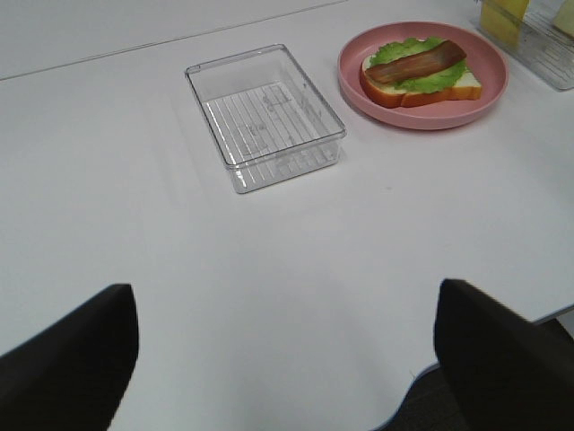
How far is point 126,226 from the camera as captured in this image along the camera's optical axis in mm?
453

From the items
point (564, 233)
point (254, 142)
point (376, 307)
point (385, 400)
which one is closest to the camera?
point (385, 400)

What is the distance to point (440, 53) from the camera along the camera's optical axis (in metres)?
0.57

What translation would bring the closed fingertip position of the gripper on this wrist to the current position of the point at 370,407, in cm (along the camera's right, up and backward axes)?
(6.4, -12.5, -21.1)

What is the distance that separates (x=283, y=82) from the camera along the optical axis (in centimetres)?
59.6

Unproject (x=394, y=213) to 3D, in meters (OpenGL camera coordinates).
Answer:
(0.110, -0.018, -0.449)

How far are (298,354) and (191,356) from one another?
0.285 feet

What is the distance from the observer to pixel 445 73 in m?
0.55

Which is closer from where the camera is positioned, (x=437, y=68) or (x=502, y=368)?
(x=502, y=368)

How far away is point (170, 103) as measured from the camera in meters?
0.58

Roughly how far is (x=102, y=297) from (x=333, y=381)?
0.28m

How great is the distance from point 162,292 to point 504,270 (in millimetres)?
309

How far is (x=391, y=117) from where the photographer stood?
0.52 metres

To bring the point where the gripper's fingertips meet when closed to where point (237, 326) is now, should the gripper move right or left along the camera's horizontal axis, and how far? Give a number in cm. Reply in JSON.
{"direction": "left", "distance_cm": 4.1}

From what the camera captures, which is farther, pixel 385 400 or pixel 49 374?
pixel 385 400

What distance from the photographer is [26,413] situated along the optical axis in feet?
0.23

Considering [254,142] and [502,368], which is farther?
[254,142]

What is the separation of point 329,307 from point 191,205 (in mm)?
183

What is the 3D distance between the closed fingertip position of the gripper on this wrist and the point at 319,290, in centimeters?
28.2

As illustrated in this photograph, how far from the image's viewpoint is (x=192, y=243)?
435 mm

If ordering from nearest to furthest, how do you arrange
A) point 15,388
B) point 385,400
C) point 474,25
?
point 15,388 < point 385,400 < point 474,25

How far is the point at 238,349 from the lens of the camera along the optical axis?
364 mm

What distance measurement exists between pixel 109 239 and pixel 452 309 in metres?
0.40

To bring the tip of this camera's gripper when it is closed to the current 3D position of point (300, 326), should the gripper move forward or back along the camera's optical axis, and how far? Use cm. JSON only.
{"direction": "forward", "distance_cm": 25.4}

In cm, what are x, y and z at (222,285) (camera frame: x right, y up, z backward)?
(-5.7, -8.1, -40.4)

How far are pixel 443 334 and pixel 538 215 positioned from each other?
38.7 cm

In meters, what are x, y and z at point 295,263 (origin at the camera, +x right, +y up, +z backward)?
(0.010, -0.064, -0.416)
